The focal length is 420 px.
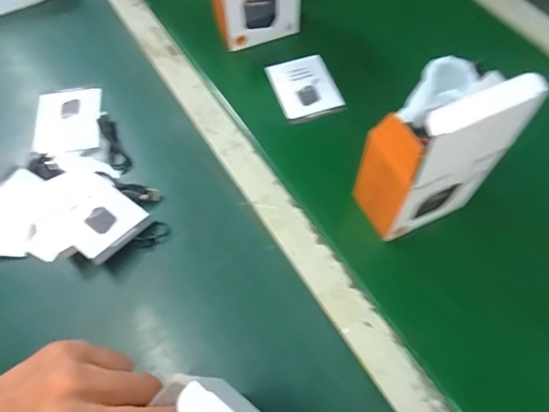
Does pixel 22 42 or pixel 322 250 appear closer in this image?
pixel 322 250

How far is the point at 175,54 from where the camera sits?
1.805ft

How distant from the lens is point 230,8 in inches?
19.75

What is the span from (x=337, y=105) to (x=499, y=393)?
0.39 metres

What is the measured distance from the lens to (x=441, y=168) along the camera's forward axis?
12.92 inches

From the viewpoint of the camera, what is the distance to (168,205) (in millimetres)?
444

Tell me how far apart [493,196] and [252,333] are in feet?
1.33

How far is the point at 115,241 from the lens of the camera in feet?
1.33

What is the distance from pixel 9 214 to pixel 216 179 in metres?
0.21

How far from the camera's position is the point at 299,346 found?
39.0cm

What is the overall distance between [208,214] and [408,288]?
12.76 inches

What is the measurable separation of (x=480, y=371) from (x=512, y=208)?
0.734 feet

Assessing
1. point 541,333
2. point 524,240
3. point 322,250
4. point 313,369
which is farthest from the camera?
point 524,240

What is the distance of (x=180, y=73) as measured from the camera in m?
0.53

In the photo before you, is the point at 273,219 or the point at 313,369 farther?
the point at 273,219

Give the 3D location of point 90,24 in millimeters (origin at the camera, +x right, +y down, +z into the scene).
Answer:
(-240, -237, 550)

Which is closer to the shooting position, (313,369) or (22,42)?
(313,369)

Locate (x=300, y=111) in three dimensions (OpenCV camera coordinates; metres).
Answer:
(0.032, -0.115, 0.512)

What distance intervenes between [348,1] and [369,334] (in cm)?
48.8

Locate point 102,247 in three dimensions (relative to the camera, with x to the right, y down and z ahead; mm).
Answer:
(-164, 39, 402)

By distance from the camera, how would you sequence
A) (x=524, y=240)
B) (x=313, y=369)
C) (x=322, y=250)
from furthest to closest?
1. (x=524, y=240)
2. (x=322, y=250)
3. (x=313, y=369)

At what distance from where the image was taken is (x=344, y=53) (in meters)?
0.67

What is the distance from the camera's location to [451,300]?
1.883 ft
